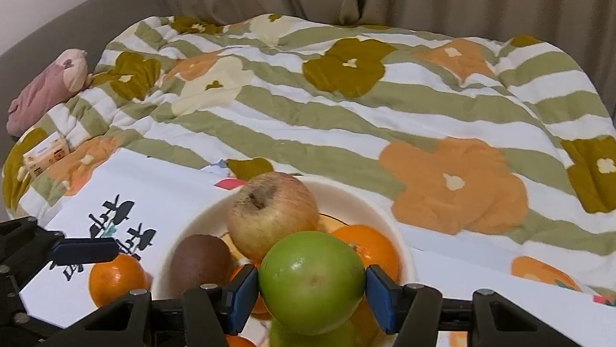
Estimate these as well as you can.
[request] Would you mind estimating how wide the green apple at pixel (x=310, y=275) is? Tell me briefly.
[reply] Side to side, the width of the green apple at pixel (x=310, y=275) is about 4.4 centimeters.
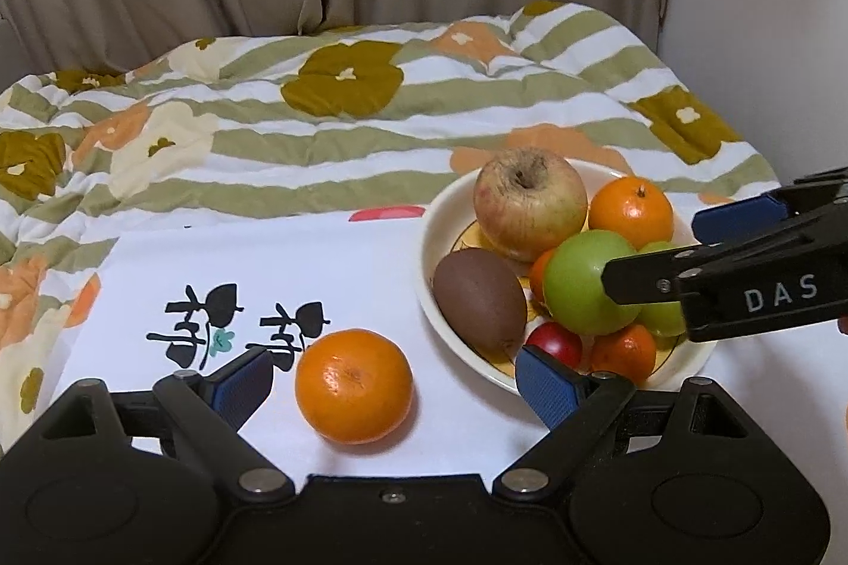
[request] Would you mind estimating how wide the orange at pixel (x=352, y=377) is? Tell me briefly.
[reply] Side to side, the width of the orange at pixel (x=352, y=377) is about 5.7 centimeters.
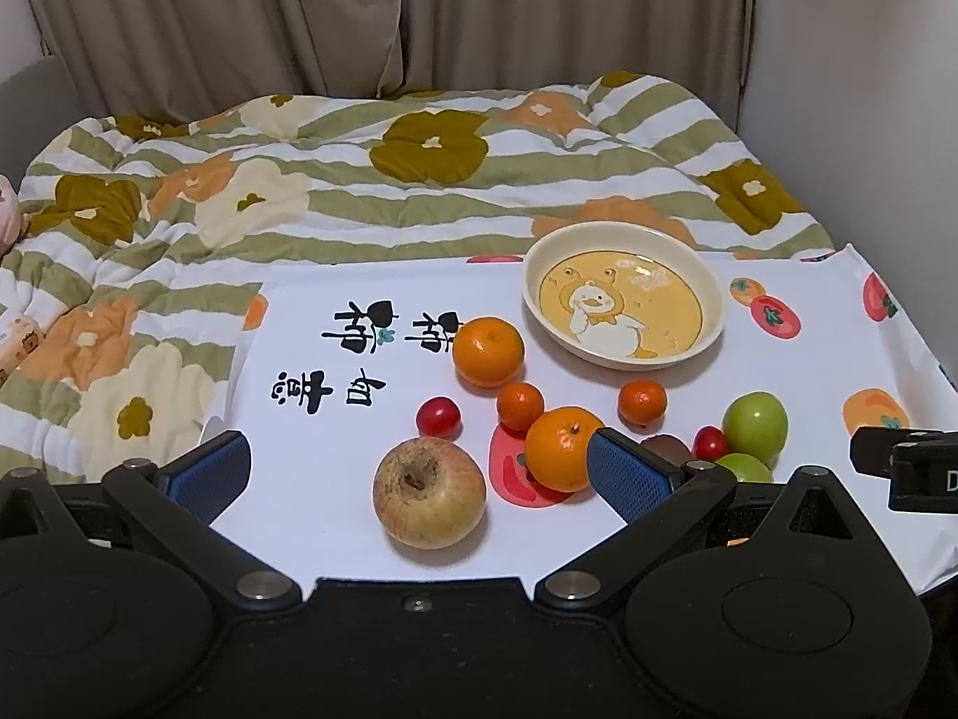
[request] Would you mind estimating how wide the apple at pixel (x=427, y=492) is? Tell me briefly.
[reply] Side to side, the width of the apple at pixel (x=427, y=492) is about 7.1 centimeters.
